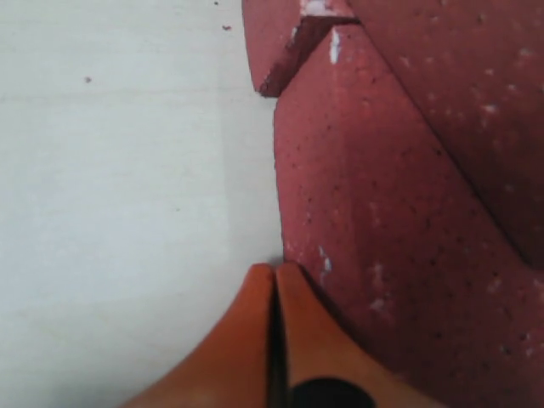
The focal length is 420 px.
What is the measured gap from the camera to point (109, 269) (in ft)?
0.39

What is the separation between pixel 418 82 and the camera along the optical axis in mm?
94

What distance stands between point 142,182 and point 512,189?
0.316ft

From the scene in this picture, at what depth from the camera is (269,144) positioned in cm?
14.0

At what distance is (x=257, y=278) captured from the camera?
105 millimetres

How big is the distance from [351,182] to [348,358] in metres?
0.04

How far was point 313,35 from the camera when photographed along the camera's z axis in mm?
105

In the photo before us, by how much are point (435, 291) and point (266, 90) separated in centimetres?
8.0

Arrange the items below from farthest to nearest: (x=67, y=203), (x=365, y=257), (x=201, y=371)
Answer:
(x=67, y=203) > (x=365, y=257) > (x=201, y=371)

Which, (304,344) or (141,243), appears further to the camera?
(141,243)

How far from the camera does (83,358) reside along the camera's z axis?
0.11m

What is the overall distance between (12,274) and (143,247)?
0.109 ft

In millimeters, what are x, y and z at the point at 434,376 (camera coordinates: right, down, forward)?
(34, 40, 88)

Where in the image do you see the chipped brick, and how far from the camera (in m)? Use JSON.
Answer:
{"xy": [382, 213], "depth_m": 0.091}

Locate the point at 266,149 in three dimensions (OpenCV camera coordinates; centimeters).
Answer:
(-0.1, -1.2, 13.9)

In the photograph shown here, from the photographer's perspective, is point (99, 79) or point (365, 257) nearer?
point (365, 257)

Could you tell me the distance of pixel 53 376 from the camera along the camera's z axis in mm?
109

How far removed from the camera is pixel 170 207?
0.414ft
